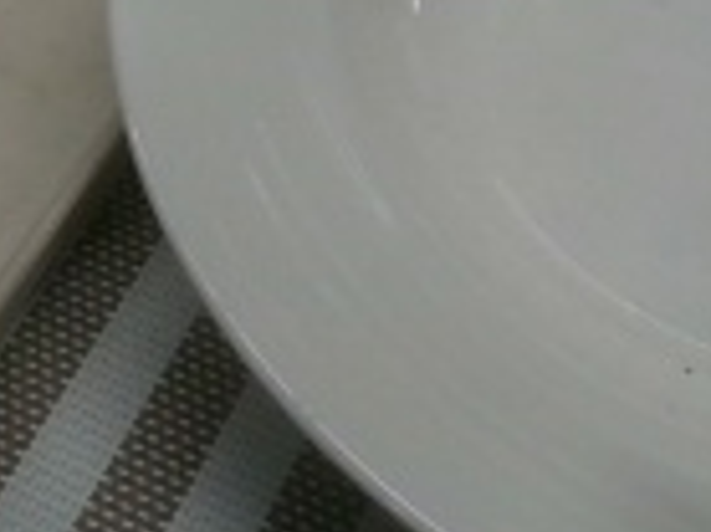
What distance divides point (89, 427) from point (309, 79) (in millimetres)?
57

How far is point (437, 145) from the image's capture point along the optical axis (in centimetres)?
16.3

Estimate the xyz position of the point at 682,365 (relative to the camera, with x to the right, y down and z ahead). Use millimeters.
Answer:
(44, 13, 151)

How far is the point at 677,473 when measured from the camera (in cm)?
12.8

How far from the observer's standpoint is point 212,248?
130mm

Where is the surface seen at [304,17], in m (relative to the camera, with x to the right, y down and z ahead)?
(-0.007, -0.034, 0.153)

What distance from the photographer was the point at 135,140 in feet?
0.446

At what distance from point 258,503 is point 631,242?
0.064 m

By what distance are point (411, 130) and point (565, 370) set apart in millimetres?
46

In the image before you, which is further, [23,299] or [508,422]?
[23,299]

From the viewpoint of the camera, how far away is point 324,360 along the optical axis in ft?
0.411

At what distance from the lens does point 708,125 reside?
0.171 m

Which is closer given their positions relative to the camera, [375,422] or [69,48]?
[375,422]

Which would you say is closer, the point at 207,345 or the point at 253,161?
the point at 253,161

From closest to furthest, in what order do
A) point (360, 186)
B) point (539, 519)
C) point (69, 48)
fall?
point (539, 519), point (360, 186), point (69, 48)

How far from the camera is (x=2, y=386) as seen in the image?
6.17 inches

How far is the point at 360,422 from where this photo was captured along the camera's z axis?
0.400 feet

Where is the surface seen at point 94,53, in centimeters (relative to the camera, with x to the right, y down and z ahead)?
(-4.3, -3.5, 18.1)

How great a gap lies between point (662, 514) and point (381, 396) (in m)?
0.033

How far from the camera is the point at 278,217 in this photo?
0.444 feet

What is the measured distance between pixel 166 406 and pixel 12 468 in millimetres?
22

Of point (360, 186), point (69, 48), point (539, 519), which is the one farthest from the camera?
point (69, 48)
